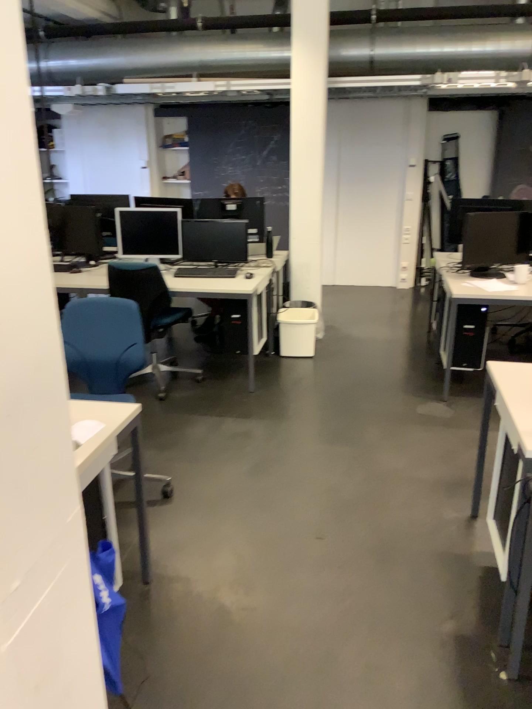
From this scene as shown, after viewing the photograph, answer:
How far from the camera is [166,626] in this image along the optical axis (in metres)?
2.04

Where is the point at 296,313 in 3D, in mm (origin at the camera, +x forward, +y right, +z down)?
(4793, 257, -275)

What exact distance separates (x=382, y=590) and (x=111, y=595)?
3.58 ft

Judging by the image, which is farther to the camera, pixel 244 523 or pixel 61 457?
pixel 244 523

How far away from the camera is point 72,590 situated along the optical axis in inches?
48.5

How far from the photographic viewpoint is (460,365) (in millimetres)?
4023

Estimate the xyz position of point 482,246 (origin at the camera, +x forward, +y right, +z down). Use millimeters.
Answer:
(4262, 1572, -725)

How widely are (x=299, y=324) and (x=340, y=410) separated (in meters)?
1.16

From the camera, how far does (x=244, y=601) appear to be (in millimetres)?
2152

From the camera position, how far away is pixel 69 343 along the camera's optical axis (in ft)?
9.25

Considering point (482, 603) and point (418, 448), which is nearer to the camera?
point (482, 603)

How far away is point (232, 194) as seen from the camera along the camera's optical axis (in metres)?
4.64

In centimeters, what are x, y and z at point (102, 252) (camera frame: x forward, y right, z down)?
(452, -125, -73)

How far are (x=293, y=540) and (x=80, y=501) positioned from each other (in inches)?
42.9

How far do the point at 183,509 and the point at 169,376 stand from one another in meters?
1.54

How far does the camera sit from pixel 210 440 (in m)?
3.39

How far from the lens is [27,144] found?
3.20 feet

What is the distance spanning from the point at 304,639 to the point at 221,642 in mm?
277

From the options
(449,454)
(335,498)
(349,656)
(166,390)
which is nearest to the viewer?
(349,656)

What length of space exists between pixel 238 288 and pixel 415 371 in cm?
148

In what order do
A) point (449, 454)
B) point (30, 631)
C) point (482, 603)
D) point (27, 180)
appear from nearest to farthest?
point (27, 180) → point (30, 631) → point (482, 603) → point (449, 454)

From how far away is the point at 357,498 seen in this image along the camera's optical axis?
9.18 feet

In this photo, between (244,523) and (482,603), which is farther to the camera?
(244,523)
